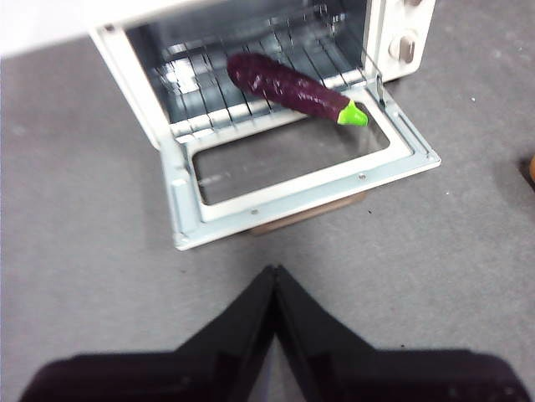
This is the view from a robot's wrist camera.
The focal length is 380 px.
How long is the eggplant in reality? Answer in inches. Roughly 6.6 inches.
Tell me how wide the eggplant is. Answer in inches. Roughly 1.5 inches.
